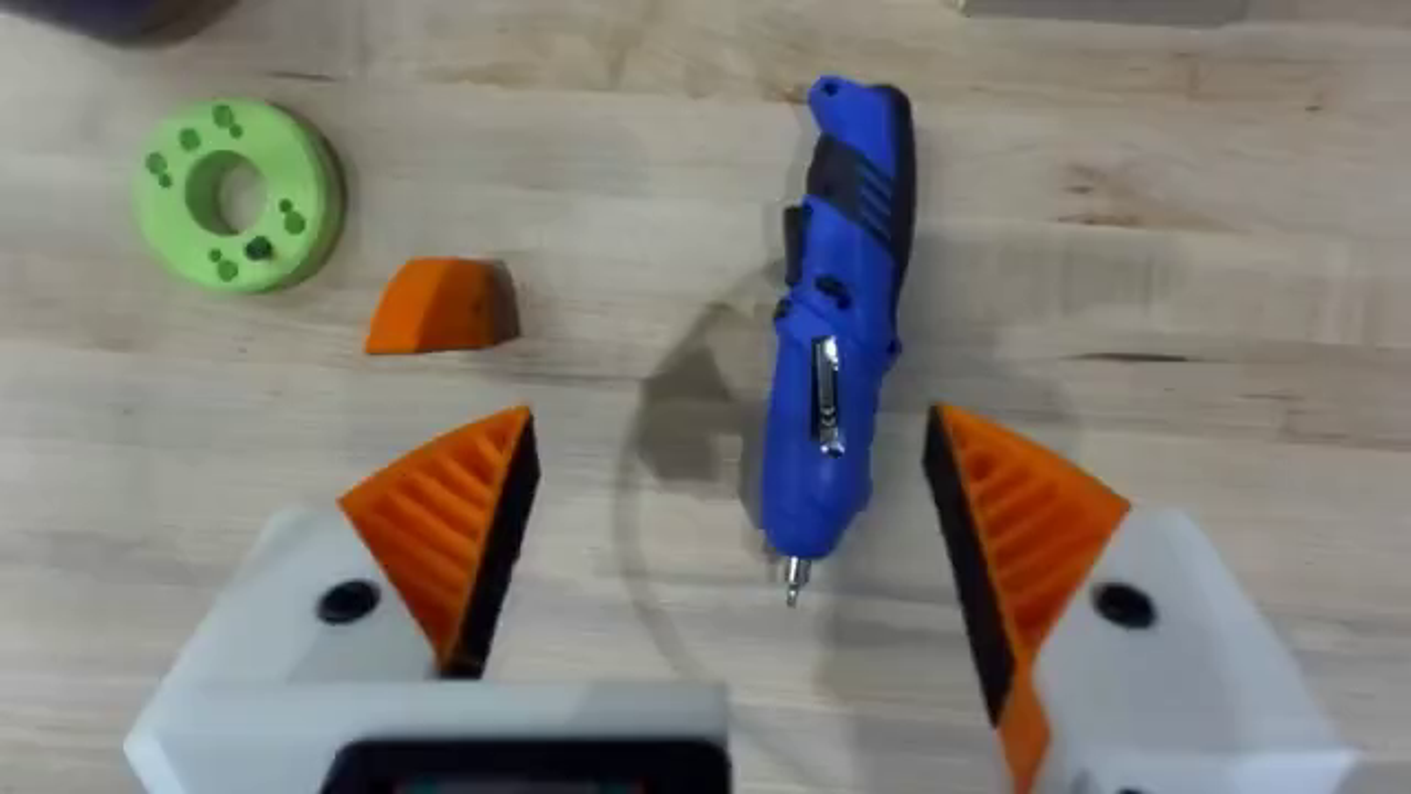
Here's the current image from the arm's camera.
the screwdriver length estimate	19.6 centimetres.
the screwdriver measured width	5.1 centimetres.
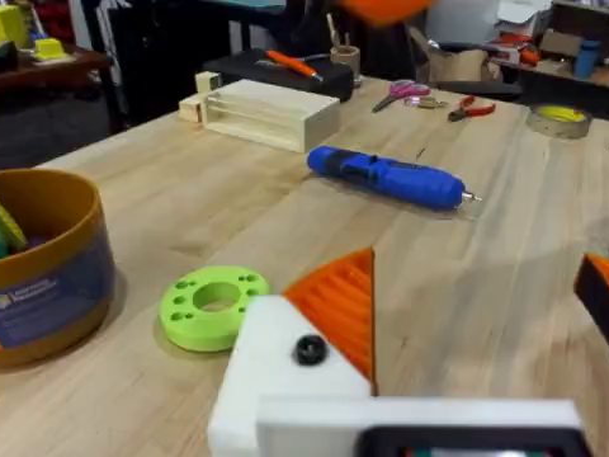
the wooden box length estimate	21.4 centimetres.
